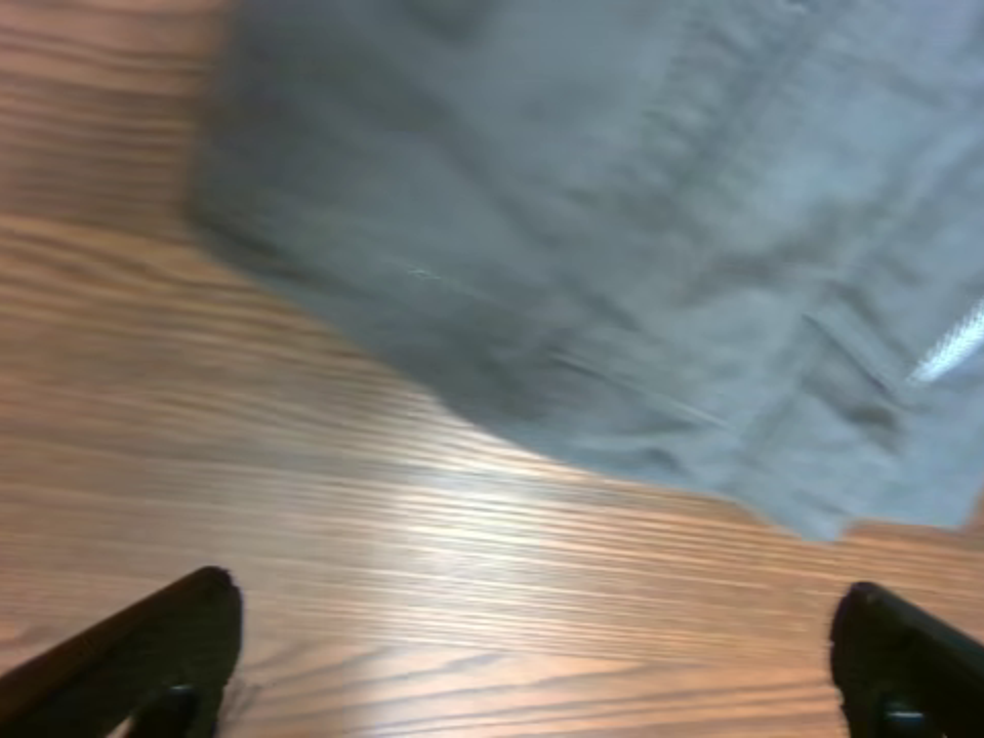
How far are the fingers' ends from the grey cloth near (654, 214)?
About 6.2 inches from the grey cloth near (654, 214).
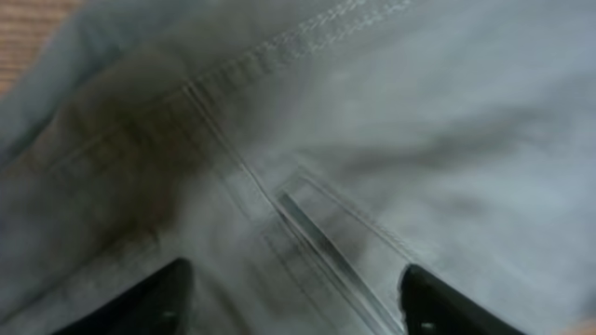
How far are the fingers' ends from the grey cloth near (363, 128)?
About 3.2 inches from the grey cloth near (363, 128).
